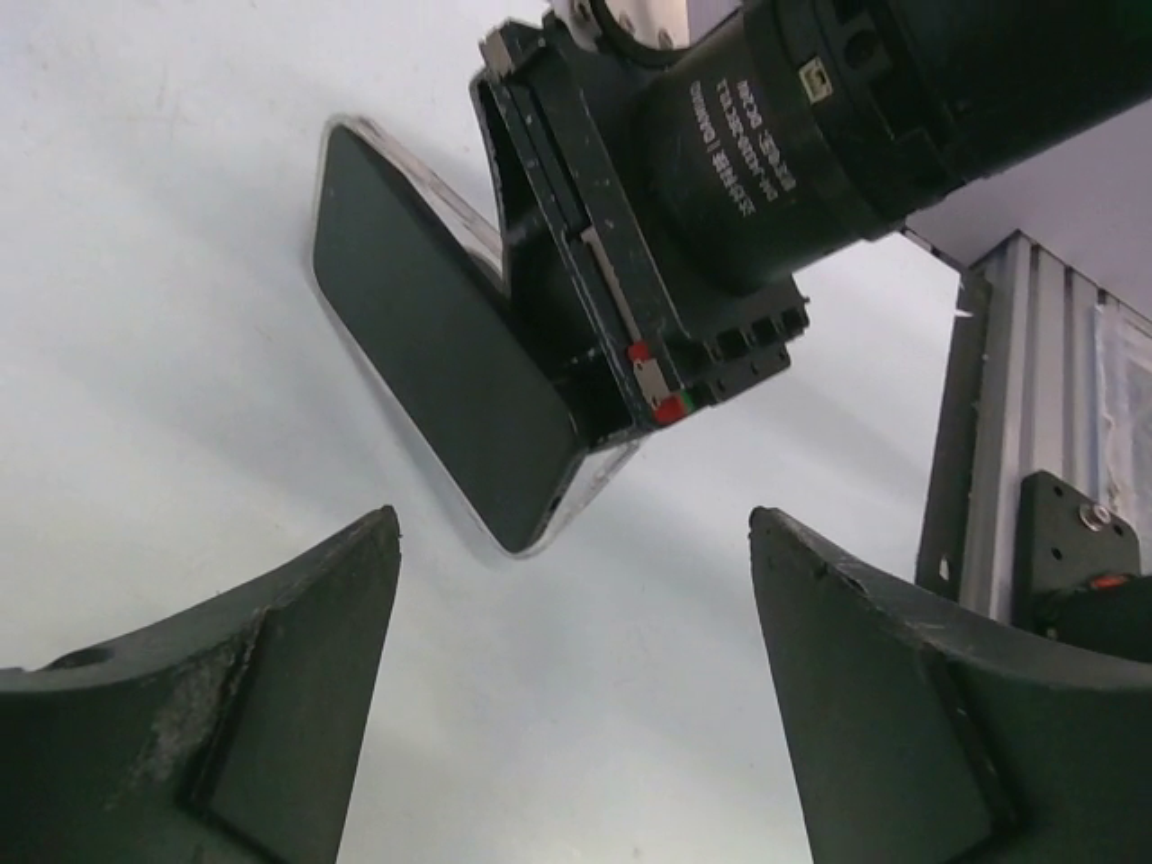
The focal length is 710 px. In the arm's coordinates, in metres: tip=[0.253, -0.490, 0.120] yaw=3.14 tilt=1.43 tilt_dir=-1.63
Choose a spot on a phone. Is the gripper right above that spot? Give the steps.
Phone: at (409, 288)
Where the gripper would land: (469, 646)
Gap right in the picture ≈ -0.039 m
Gap up in the picture ≈ 0.099 m
Picture right, in the arm's axes = (cos(yaw), sin(yaw)) = (cos(3.14), sin(3.14)) = (-1.000, 0.002)
Picture up, in the arm's axes = (-sin(yaw), cos(yaw)) = (-0.002, -1.000)
Move = gap right · picture right + gap up · picture up = -0.039 · (-1.000, 0.002) + 0.099 · (-0.002, -1.000) = (0.039, -0.099) m
Goal = tip + move = (0.253, -0.490) + (0.039, -0.099) = (0.292, -0.589) m
Distance to move = √(0.039² + (-0.099)²) = 0.106 m
Lined up (within 0.02 m)? 0.106 ≥ 0.02, so no
